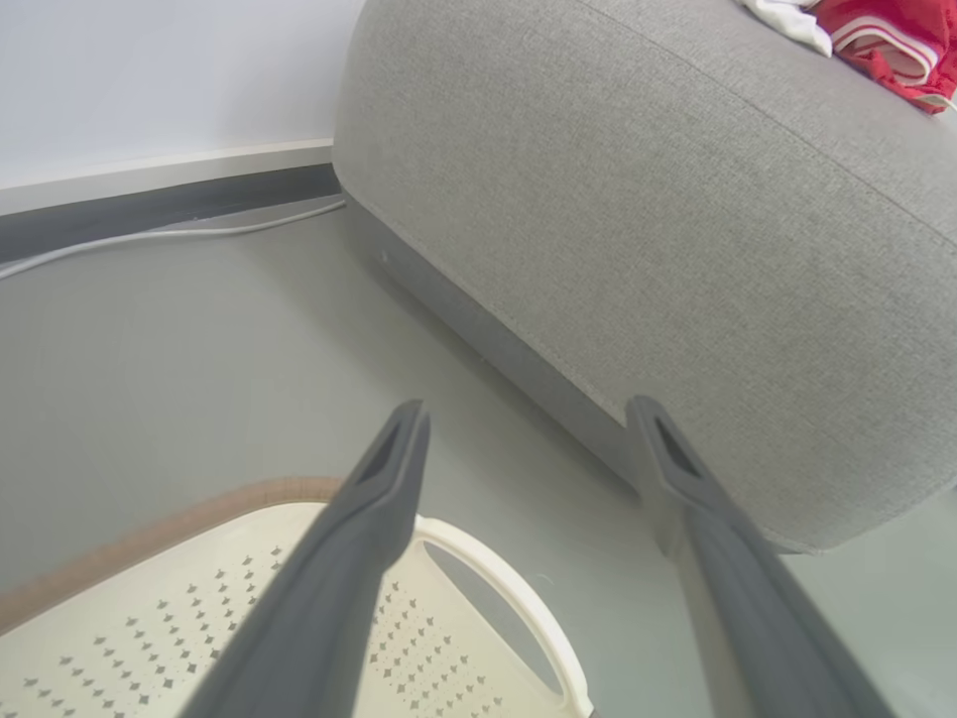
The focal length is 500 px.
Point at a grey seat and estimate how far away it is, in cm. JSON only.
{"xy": [699, 215], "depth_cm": 30.0}
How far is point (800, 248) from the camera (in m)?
0.28
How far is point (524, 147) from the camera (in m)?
0.34
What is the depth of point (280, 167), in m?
0.58
